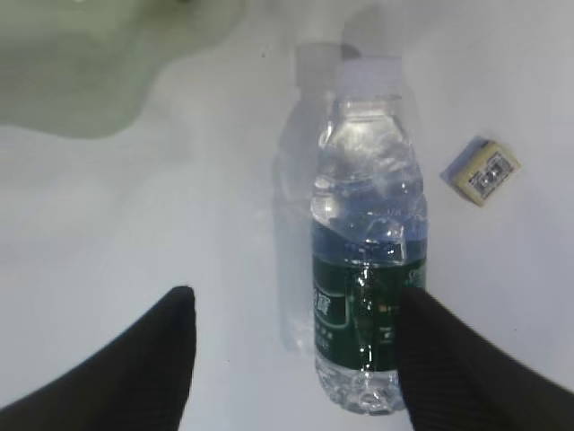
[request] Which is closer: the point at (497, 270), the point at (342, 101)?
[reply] Should be the point at (342, 101).
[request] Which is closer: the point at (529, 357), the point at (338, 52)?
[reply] Should be the point at (338, 52).
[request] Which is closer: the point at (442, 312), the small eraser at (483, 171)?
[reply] Should be the point at (442, 312).
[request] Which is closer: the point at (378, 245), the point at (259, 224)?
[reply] Should be the point at (378, 245).
